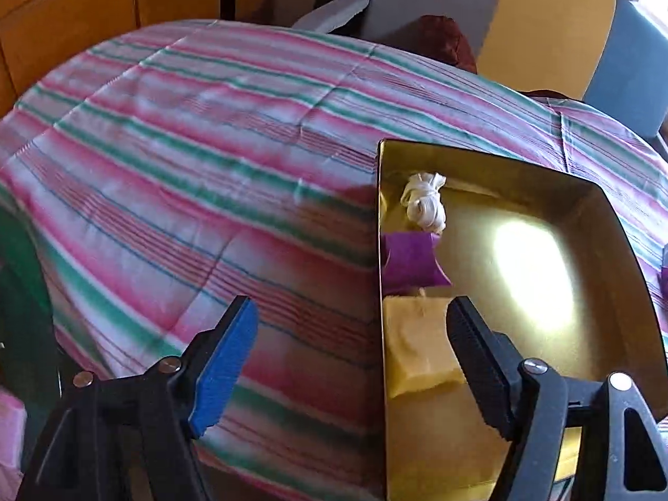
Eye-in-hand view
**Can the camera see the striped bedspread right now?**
Yep.

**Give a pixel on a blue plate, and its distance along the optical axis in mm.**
Not in this picture.

